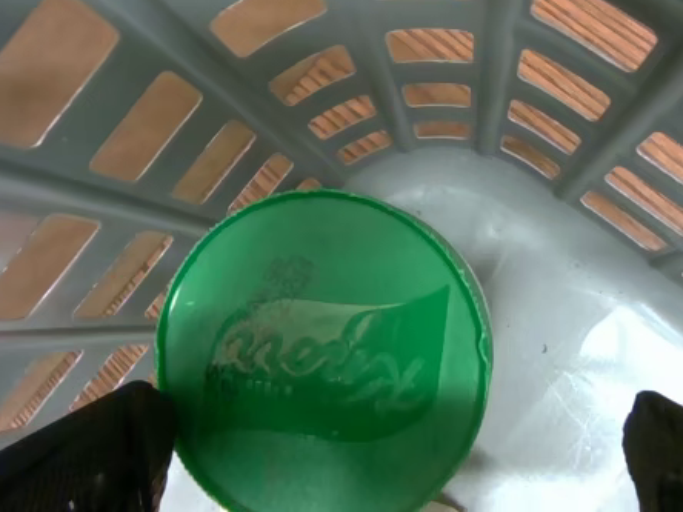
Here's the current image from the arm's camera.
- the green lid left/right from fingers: left 1.1 cm
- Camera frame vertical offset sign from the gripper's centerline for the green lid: up
